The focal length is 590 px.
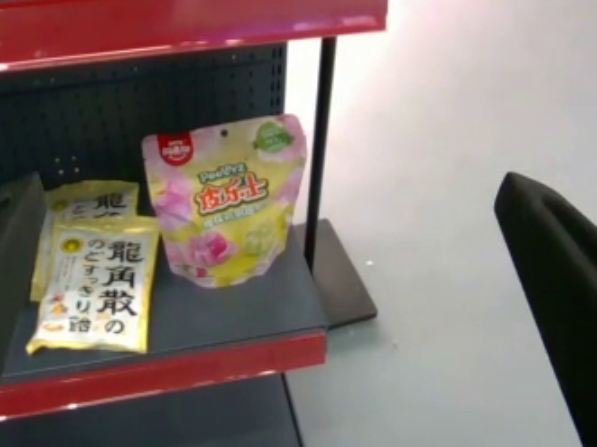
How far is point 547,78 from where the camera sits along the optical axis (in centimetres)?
202.9

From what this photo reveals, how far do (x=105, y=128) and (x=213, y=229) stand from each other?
23.4cm

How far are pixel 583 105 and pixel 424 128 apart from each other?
0.53 m

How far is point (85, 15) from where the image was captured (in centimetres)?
33.1

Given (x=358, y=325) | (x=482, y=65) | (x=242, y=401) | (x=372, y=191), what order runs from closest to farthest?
1. (x=242, y=401)
2. (x=358, y=325)
3. (x=372, y=191)
4. (x=482, y=65)

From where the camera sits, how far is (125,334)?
2.070 ft

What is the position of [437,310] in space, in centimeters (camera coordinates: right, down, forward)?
(30.3, 19.4, 137.1)

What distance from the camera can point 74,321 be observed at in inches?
24.84

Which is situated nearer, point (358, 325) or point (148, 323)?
point (148, 323)

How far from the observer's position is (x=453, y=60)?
2041mm

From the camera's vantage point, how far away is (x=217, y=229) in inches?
25.59

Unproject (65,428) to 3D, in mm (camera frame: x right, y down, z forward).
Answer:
(-392, 347, 973)

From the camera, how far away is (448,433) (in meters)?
1.19

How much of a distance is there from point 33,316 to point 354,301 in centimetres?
78.9

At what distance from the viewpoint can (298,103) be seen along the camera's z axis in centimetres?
184.3

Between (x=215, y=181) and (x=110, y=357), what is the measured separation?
8.65 inches

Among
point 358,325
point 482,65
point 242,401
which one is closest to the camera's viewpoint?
point 242,401

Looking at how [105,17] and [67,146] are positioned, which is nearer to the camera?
[105,17]

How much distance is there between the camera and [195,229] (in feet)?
2.12

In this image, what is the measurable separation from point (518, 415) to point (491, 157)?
78.8 cm

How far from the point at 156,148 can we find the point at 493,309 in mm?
1029

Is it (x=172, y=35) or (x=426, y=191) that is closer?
(x=172, y=35)

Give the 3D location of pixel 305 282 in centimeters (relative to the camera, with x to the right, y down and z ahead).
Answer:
(0.8, 7.1, 72.4)
